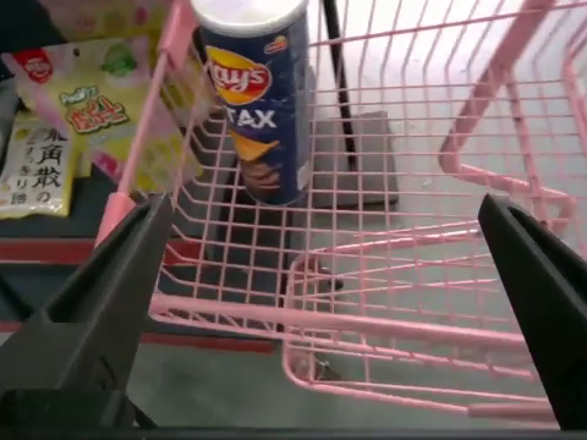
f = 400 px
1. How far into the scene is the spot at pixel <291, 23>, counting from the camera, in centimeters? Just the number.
23.3
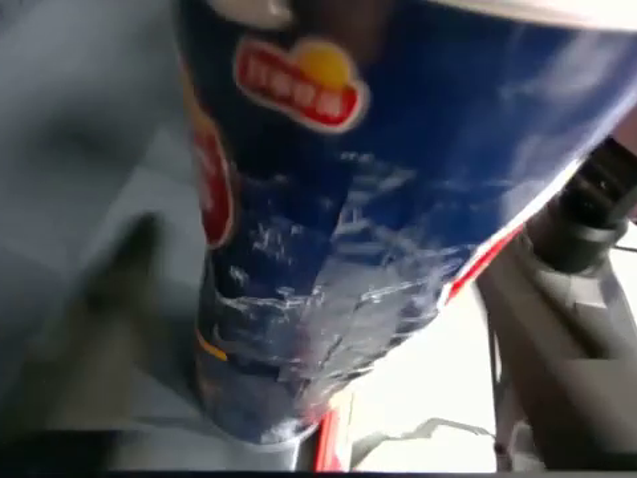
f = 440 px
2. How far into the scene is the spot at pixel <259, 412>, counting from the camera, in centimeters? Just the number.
15.5
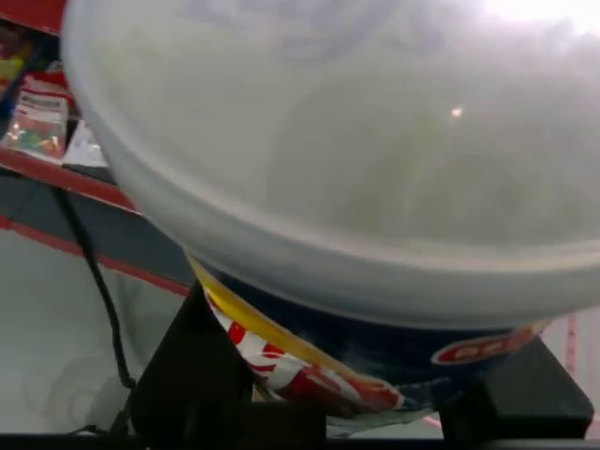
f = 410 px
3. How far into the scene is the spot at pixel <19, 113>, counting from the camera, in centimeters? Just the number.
75.8
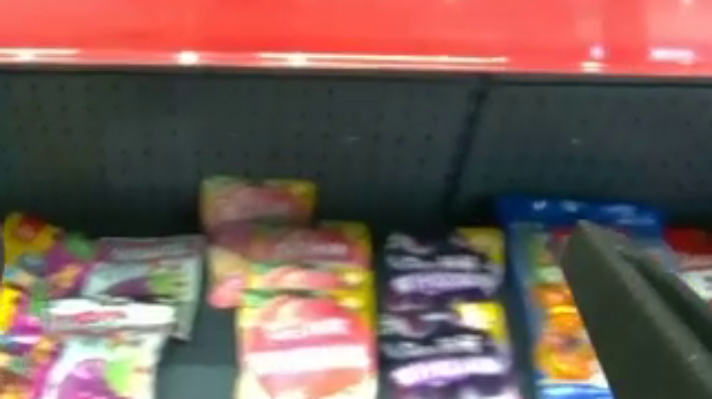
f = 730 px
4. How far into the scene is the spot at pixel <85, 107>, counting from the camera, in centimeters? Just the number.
65.3
